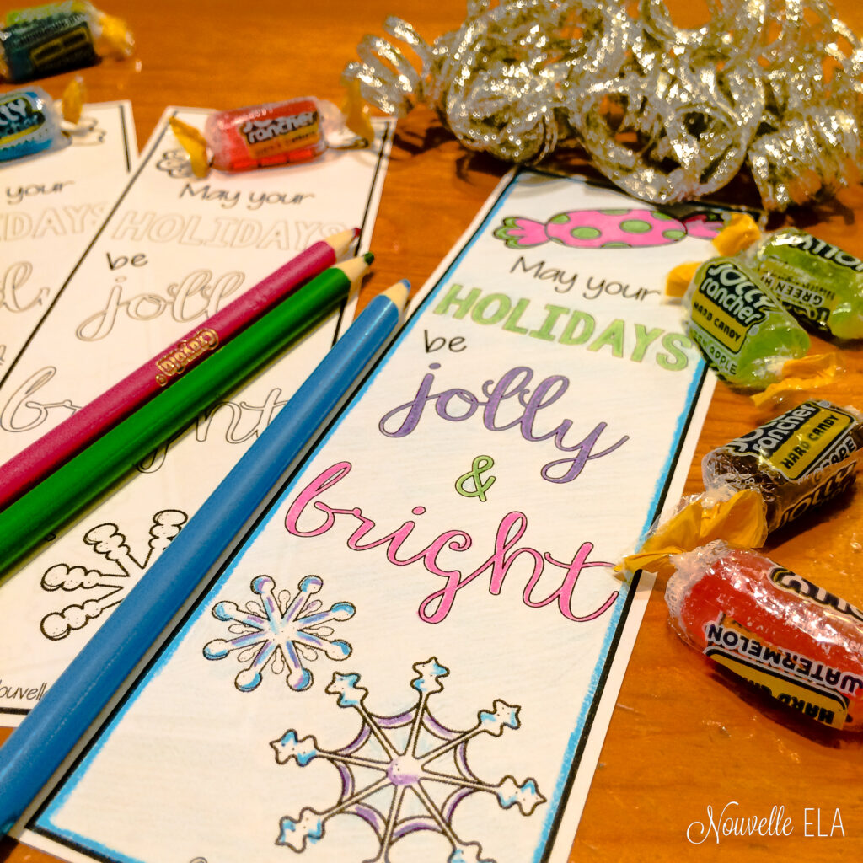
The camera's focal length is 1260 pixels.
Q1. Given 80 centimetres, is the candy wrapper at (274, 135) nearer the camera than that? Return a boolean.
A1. true

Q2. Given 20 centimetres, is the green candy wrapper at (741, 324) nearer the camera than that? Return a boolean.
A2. false

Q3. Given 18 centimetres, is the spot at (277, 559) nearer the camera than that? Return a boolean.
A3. false

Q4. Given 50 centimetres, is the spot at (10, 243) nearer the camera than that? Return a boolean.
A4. true

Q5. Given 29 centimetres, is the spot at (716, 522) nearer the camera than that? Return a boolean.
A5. true

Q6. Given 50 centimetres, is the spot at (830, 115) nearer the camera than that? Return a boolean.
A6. true

